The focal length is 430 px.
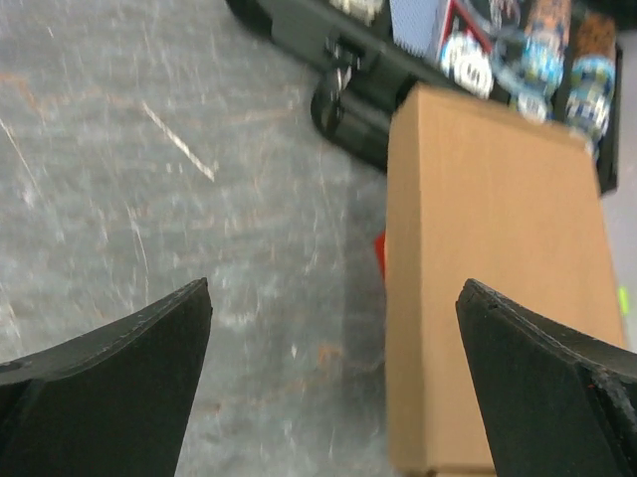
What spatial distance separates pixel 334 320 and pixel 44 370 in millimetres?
207

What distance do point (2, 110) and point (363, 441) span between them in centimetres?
28.8

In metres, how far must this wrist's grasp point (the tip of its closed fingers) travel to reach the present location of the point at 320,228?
0.145

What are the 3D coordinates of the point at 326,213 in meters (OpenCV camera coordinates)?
(0.006, -0.018, 0.298)

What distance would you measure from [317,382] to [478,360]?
5.75 inches

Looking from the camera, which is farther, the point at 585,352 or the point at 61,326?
the point at 61,326

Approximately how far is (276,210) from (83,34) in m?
0.177

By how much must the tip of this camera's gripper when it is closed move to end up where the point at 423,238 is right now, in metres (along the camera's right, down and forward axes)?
(0.046, -0.017, 0.057)

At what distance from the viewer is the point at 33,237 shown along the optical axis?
23.9 centimetres

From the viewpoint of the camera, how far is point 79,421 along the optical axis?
0.246 feet

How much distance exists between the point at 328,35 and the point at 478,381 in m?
0.251

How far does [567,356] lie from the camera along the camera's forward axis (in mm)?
79

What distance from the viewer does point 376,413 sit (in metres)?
0.257

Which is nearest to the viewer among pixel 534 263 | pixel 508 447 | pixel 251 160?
pixel 508 447

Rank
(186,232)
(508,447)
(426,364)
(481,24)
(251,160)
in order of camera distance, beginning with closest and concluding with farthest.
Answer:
(508,447), (426,364), (186,232), (251,160), (481,24)

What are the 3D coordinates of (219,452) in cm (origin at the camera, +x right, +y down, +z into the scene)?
(-5.2, 11.2, 22.6)

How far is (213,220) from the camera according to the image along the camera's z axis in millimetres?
273

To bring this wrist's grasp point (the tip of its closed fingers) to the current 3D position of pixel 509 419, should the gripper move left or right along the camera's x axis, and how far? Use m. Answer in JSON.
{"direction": "right", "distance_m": 0.042}

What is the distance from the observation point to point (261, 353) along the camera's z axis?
251 millimetres

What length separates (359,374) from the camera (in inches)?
10.34

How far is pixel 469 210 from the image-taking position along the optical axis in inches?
8.81

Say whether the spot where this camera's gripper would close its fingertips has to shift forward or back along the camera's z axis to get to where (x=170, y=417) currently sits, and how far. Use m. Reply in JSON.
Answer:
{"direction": "back", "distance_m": 0.036}

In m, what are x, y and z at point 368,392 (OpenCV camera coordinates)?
(0.031, 0.094, 0.260)

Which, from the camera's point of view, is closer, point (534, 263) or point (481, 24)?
point (534, 263)

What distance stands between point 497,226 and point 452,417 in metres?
0.104

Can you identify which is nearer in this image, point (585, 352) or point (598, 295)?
point (585, 352)

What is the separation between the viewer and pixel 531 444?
90mm
